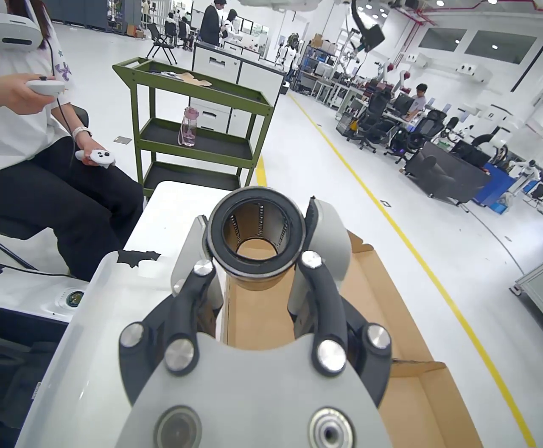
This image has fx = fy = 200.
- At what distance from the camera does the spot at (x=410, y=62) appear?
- 524.8 centimeters
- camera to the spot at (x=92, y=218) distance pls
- 60.1 centimeters
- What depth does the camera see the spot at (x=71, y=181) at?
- 62.8 centimeters
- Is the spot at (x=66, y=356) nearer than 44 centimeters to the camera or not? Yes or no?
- yes
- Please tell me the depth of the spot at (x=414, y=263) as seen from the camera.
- 164.7 centimeters
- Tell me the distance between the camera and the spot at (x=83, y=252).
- 60.9 centimeters
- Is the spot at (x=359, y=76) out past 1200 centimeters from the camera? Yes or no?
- no
